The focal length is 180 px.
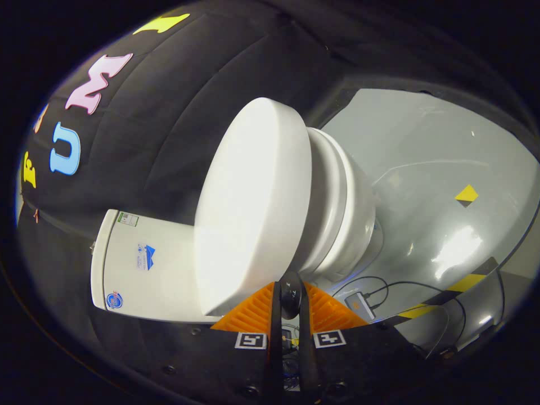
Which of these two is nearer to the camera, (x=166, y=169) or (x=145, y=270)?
(x=145, y=270)

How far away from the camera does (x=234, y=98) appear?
2.289 ft

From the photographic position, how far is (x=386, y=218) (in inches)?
18.35

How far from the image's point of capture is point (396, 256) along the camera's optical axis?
39.5 centimetres

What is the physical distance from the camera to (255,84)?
67.2 cm

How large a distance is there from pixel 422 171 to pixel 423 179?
0.031 m

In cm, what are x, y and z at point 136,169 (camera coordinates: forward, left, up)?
(73.3, 69.8, 20.0)

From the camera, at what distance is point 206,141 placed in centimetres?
81.6

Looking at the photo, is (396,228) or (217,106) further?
(217,106)

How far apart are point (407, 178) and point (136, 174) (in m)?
1.187

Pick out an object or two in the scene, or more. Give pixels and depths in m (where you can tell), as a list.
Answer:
- black cloth wall (158, 113): 0.591 m
- toilet (237, 224)
- bowl (343, 208)
- pale floor (427, 167): 0.403 m

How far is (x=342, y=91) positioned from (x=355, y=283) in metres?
1.110

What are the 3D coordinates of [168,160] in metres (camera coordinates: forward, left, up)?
(0.794, 0.522, 0.247)

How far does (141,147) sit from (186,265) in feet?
2.242

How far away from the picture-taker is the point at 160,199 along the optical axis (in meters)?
0.934

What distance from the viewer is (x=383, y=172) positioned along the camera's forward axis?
52.1cm

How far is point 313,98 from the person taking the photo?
2.700ft

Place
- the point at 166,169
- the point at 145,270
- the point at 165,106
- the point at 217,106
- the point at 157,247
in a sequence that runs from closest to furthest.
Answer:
the point at 145,270
the point at 157,247
the point at 165,106
the point at 217,106
the point at 166,169
